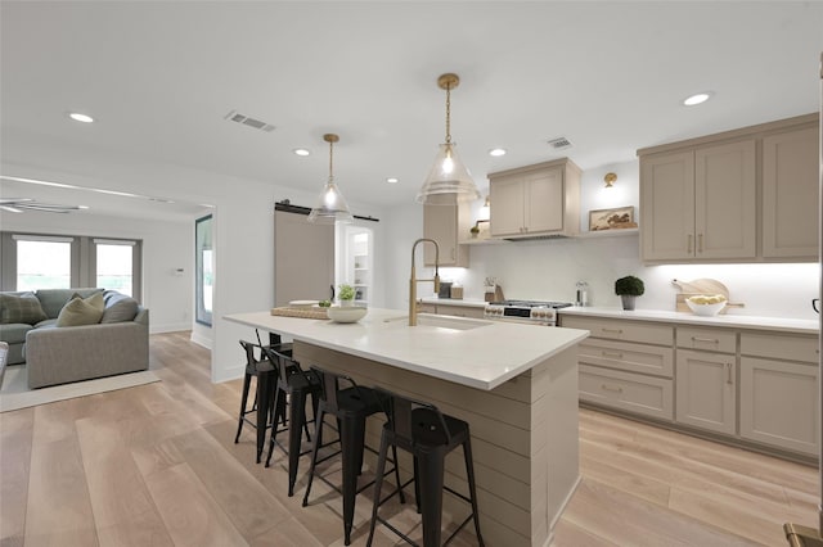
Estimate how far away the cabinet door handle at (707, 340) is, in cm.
265.2
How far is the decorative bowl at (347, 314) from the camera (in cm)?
239.2
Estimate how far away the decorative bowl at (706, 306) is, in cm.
285.9
